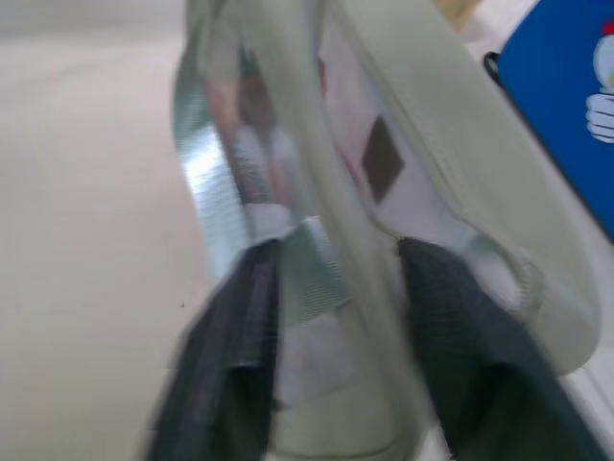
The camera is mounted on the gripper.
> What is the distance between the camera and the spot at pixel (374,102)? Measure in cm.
About 11.0 cm
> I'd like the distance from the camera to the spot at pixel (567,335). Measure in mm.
About 93 mm
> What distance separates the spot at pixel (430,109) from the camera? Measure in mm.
About 112 mm
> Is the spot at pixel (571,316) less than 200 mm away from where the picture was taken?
Yes
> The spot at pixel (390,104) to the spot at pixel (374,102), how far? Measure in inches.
About 0.2 in
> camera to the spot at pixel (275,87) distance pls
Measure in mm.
About 95 mm
